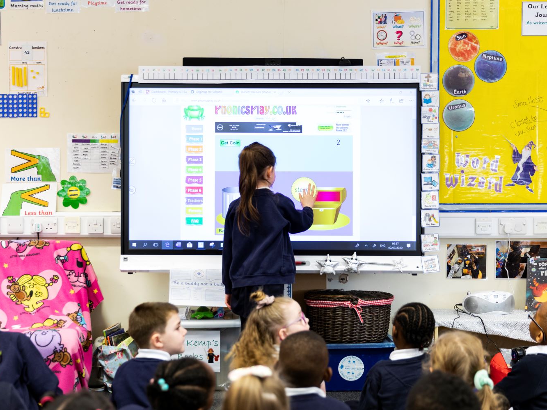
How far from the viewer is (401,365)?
1.74 m

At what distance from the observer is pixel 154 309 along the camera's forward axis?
73.6 inches

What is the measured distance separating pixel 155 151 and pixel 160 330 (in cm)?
123

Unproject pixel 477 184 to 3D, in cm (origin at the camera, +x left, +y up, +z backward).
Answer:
(-115, 11, -305)

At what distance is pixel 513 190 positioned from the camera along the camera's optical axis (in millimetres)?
3057

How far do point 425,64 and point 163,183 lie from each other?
5.24 ft

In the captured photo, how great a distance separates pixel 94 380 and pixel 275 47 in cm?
206

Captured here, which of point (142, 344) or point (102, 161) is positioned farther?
point (102, 161)

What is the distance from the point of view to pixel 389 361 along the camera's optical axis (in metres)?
1.79

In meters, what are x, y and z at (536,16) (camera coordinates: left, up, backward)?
(-1.46, 1.05, -3.03)

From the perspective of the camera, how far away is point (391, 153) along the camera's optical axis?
9.26 ft

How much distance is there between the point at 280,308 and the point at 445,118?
169 centimetres

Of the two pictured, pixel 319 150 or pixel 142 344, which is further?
pixel 319 150

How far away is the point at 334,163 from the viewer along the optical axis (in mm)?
2824

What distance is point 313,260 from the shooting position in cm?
280

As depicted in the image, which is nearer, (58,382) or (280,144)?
(58,382)

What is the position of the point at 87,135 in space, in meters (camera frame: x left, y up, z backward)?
(1.05, 0.39, -3.02)

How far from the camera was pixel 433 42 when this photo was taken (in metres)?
3.02

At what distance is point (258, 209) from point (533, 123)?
178 cm

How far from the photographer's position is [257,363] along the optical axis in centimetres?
174

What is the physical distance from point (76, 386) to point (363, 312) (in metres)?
1.42
